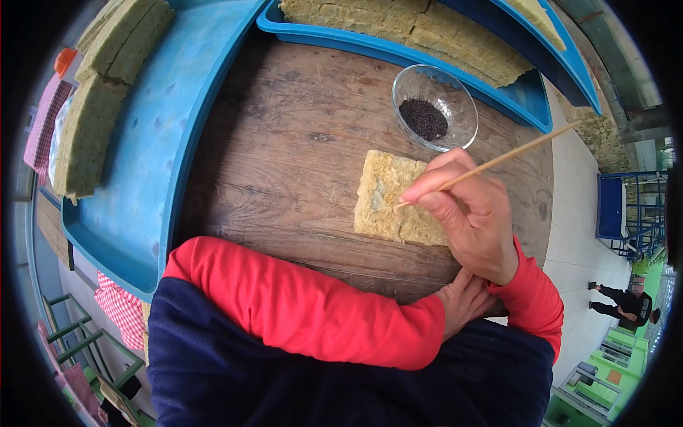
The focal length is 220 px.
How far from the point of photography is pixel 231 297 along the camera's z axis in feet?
0.405

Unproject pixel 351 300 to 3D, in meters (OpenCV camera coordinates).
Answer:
(0.003, 0.065, 0.160)

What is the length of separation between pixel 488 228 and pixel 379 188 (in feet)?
0.315

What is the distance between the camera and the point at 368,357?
0.479 feet

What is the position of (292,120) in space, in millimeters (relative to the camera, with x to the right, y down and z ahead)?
(-54, -94, 195)

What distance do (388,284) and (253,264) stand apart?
0.131 metres

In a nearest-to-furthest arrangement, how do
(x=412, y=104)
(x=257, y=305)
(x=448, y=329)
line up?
(x=257, y=305) < (x=448, y=329) < (x=412, y=104)

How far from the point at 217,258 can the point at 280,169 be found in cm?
10.0

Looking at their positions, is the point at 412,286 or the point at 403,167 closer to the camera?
the point at 403,167

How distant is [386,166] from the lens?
0.186 metres

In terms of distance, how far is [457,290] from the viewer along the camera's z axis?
0.185 meters

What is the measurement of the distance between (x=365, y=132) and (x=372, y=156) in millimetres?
36

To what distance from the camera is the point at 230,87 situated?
18.1cm

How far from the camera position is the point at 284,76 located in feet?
0.628

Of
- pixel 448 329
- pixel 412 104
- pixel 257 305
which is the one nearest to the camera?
pixel 257 305

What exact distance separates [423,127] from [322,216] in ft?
0.451

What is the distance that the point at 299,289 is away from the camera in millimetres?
145

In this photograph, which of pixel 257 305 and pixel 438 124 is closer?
pixel 257 305

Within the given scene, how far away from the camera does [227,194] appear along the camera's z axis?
0.185 metres

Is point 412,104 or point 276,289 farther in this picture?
point 412,104

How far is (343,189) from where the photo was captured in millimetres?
202

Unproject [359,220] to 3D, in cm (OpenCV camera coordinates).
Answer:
(1.0, 0.3, 18.4)

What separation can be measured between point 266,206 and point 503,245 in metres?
0.200
